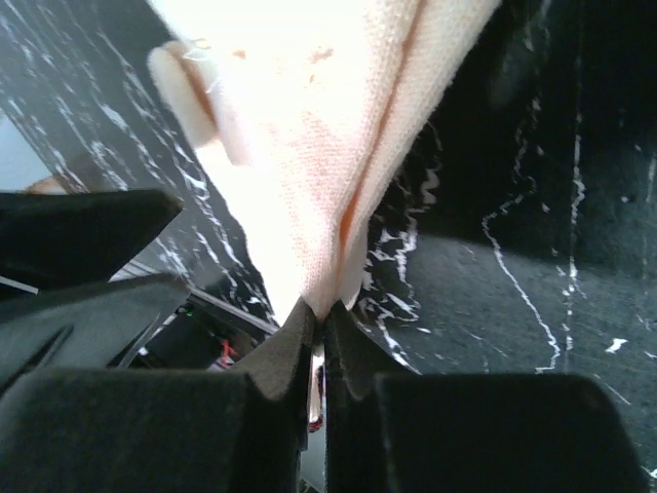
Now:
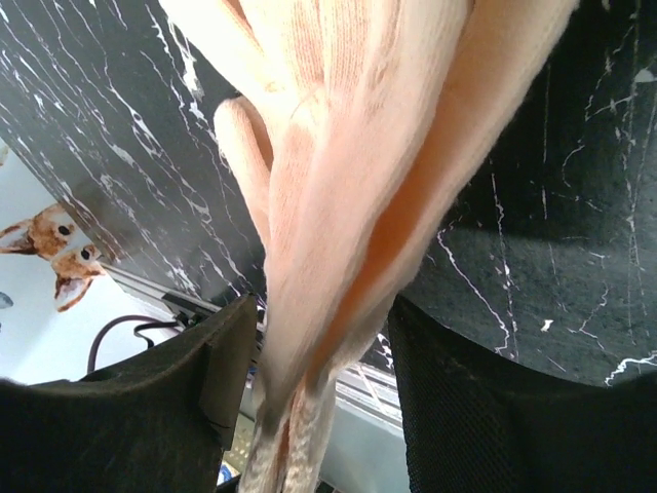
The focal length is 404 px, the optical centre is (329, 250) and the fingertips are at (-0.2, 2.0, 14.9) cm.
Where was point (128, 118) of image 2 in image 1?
[120, 72]
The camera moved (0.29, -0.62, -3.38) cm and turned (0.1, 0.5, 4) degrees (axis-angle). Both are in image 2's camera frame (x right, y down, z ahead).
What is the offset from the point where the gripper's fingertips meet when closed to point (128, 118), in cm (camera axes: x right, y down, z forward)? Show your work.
Same point in image 1: (120, 72)
Lens distortion: small
With the camera's turn undone = (120, 72) rotated by (-0.1, -0.5, -4) degrees = (104, 87)
Shift in y = 87 - 118 = -31 px
Pixels from centre = 87 - 250 = -163 px
Depth = (focal length * move down - pixels from centre * move ahead) / shift = (404 * (-0.62) - (-163) * (-3.38)) / (-31) = (-250.48 - 550.94) / (-31) = -801.42 / (-31) = 25.9 cm
Right of the camera: about -13.1 cm
Down from the camera: about -8.5 cm
From the fingertips = (right, down, depth) - fingertips = (-13.1, -8.5, 25.9) - (-0.2, 2.0, 14.9) = (-12.9, -10.5, 11.0) cm
Would the fingertips close on that exact spot? no
